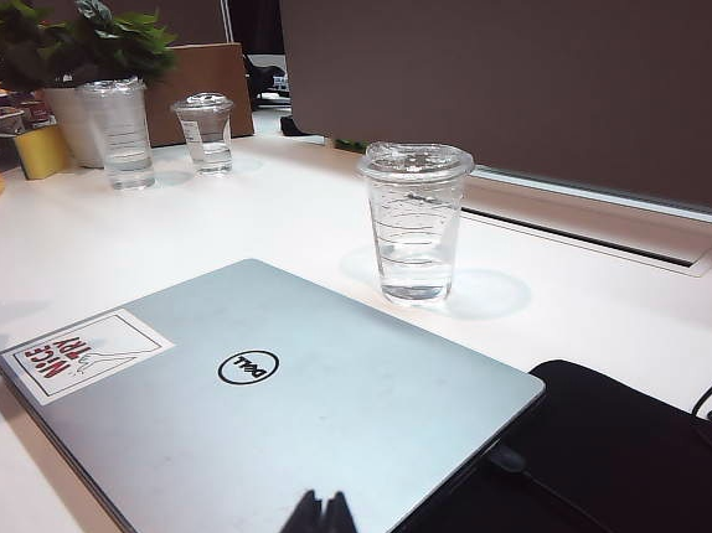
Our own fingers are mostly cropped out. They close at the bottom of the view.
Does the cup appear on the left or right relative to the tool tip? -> right
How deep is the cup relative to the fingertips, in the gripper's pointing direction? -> 13.8in
